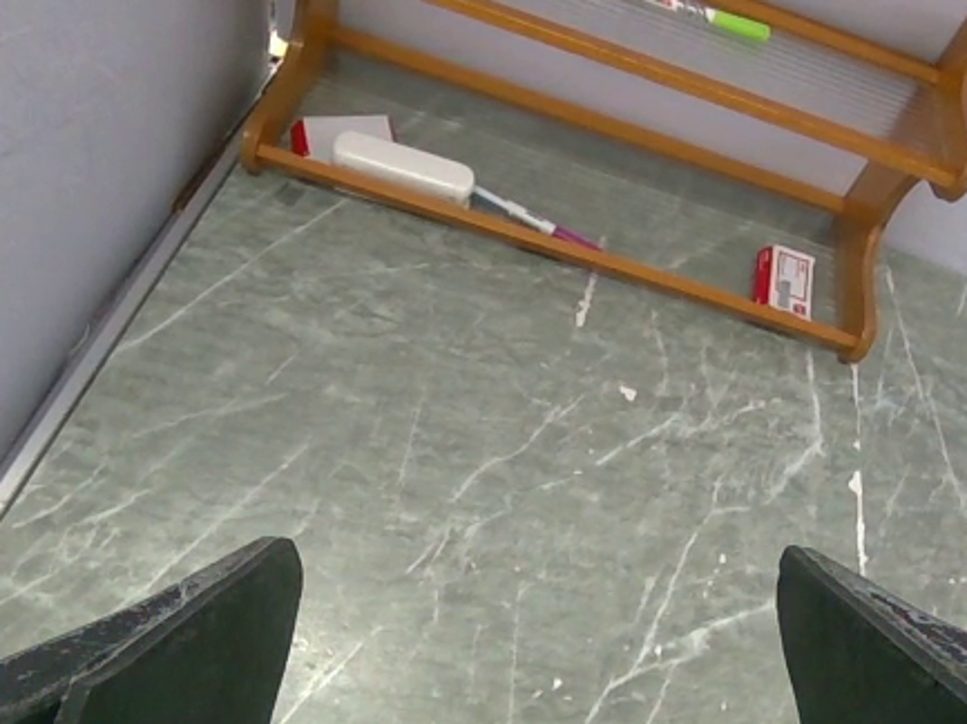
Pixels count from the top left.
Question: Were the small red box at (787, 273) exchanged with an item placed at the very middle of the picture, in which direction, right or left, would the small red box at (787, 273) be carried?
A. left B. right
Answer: A. left

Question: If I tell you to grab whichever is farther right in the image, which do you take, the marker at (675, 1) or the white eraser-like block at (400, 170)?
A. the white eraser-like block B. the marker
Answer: B. the marker

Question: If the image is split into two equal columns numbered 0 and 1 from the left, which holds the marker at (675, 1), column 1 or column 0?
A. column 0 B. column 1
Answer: B. column 1

